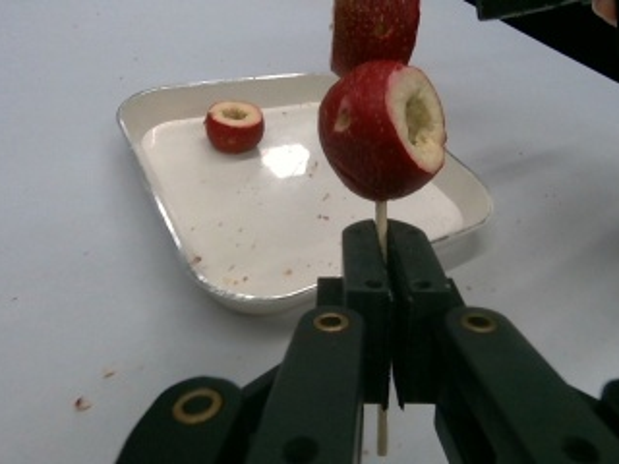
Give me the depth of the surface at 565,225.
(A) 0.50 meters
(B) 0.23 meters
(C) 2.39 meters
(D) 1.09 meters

B

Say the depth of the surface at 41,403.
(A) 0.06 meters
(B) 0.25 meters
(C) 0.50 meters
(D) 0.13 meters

D

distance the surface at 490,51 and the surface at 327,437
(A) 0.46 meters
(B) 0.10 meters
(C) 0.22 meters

A

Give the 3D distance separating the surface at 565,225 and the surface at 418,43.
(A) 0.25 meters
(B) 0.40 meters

A

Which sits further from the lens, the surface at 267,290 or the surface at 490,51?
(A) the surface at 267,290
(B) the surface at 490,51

B

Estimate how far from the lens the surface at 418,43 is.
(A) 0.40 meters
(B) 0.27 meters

A

